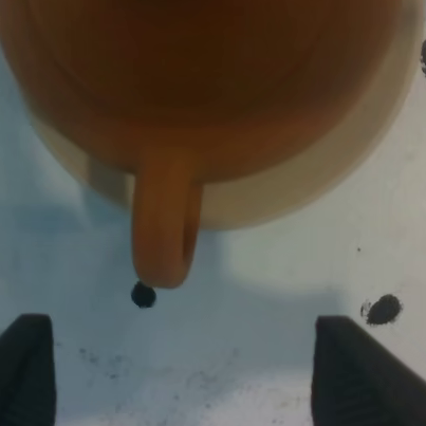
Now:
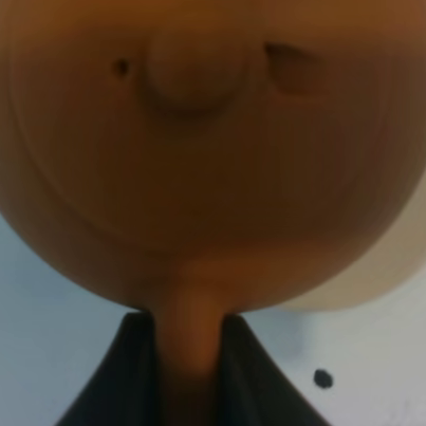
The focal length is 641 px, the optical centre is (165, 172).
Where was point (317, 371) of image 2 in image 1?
[134, 286]
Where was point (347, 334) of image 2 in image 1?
hidden
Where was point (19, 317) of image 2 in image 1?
out of view
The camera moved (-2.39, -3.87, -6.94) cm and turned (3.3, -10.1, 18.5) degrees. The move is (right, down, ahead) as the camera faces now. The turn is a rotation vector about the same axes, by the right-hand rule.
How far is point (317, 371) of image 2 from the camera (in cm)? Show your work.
In image 1: (134, 286)
Lens distortion: small
Without the rotation = (134, 286) rotated by (-3.3, 10.1, -18.5) degrees = (291, 311)
Disparity in y = 311 - 371 = -60 px
Pixels from centre = 311 - 172 = 139 px
Depth = (focal length * move down - pixels from centre * move ahead) / disparity = (641 * (-3.87) - 139 * (-6.94)) / (-60) = (-2480.67 - (-964.66)) / (-60) = -1516.01 / (-60) = 25.3 cm
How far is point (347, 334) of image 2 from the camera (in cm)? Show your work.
In image 1: hidden, so can't triangulate
Depth ~ 25.6 cm
